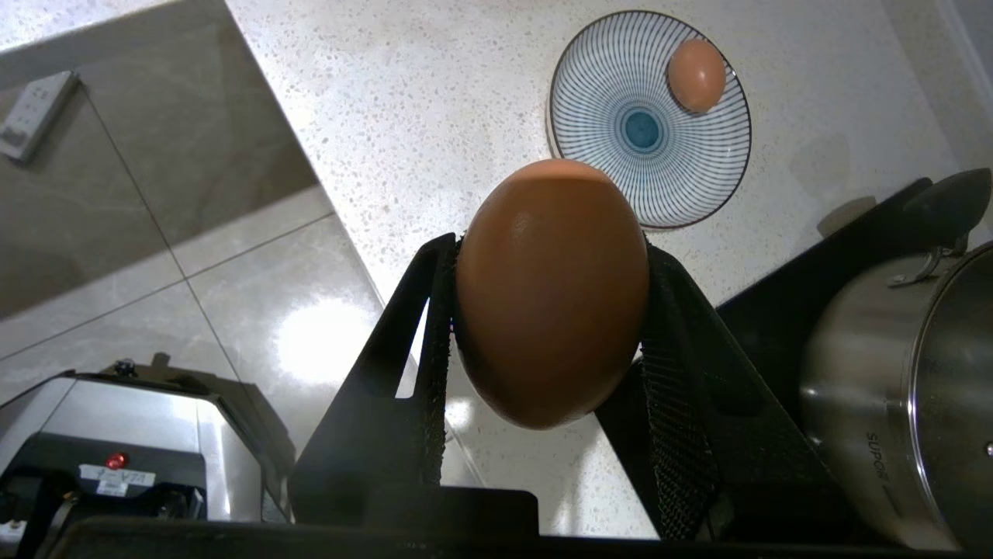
Would cropping away the right half of the photo leave the egg located at <698, 80> in it?
A) yes
B) no
B) no

If this image were split down the middle into two tiles, which tile would hold the steel pot located at <897, 366>, left or right?
A) right
B) left
A) right

